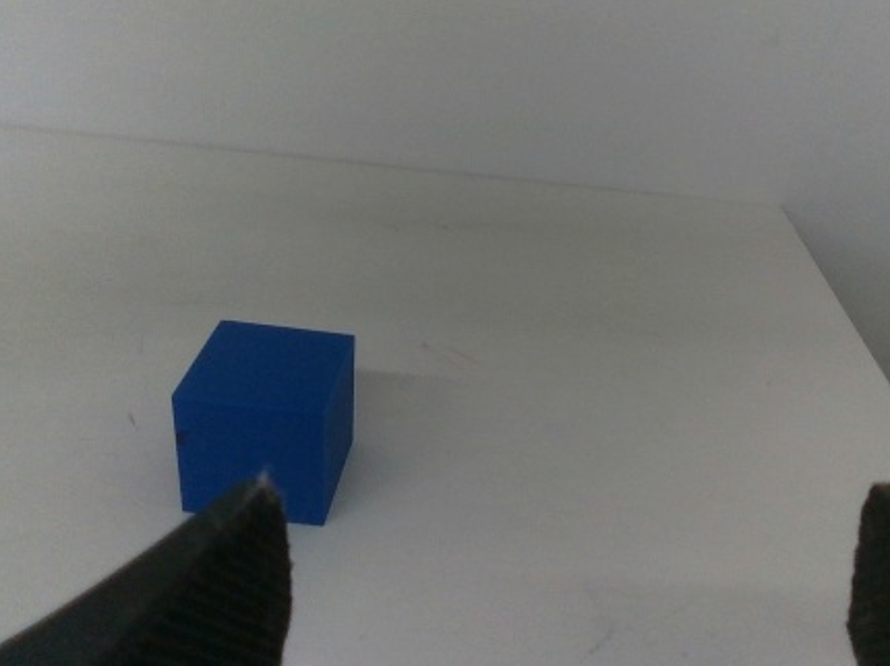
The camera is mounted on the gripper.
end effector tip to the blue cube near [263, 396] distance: 0.222 m
